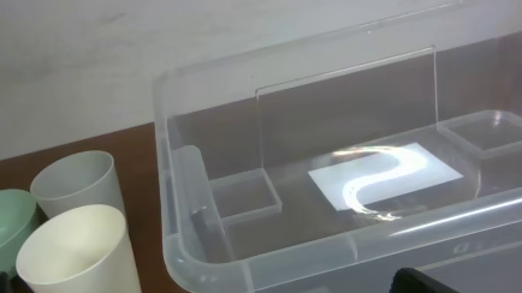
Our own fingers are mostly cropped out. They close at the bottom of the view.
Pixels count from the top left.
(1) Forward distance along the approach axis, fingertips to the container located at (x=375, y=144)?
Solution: 32.8cm.
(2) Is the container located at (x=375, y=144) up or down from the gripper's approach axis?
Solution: Down.
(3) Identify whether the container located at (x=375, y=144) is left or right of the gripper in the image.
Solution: Right.
